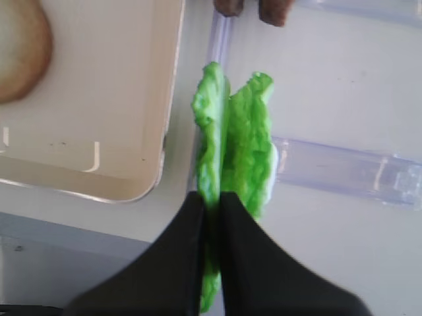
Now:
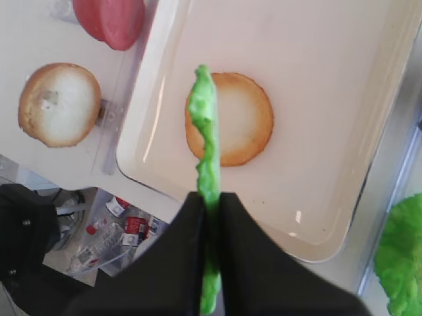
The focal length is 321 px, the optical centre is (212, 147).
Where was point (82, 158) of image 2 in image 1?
out of view
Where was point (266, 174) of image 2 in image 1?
[56, 104]
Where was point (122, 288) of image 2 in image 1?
on the gripper
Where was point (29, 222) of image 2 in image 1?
out of view
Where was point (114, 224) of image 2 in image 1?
out of view
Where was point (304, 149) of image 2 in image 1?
[99, 62]
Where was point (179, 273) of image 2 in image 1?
on the gripper
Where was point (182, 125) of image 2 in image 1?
out of view
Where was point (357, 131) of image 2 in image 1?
[157, 28]
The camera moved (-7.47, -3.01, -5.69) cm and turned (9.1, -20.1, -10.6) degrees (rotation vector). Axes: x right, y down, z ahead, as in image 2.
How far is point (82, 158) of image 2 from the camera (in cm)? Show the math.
Same point in image 1: out of view, so can't triangulate
Depth by eye ≈ 42.1 cm
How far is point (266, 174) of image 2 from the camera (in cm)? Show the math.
Same point in image 1: (56, 104)
Lens distortion: small
With the camera's turn undone = (56, 104) rotated by (-9.1, 20.1, 10.6) degrees = (185, 142)
Disparity in x = 185 − 266 = -81 px
Pixels from centre = 185 − 212 = -27 px
Depth = (focal length × move right − pixels from centre × move ahead) ÷ disparity = (321 × (-7.47) − (-27) × (-5.69)) ÷ (-81) = (-2397.87 − 153.63) ÷ (-81) = -2551.5 ÷ (-81) = 31.5 cm
